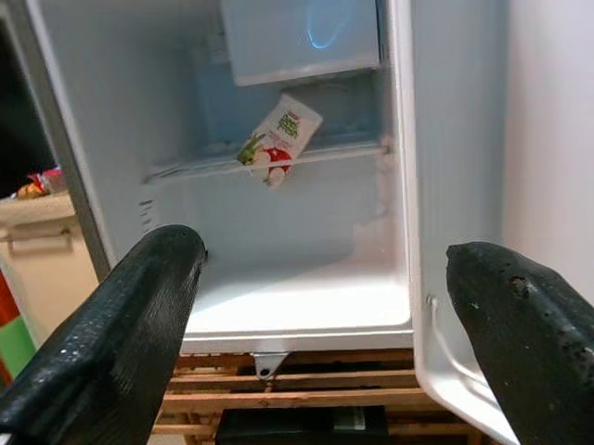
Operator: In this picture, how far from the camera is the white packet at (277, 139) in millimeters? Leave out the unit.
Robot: 536
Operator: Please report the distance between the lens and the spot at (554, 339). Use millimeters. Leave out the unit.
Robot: 63
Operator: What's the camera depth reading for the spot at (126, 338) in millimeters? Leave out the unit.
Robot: 61
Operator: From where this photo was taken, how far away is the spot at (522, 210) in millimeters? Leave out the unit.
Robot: 263
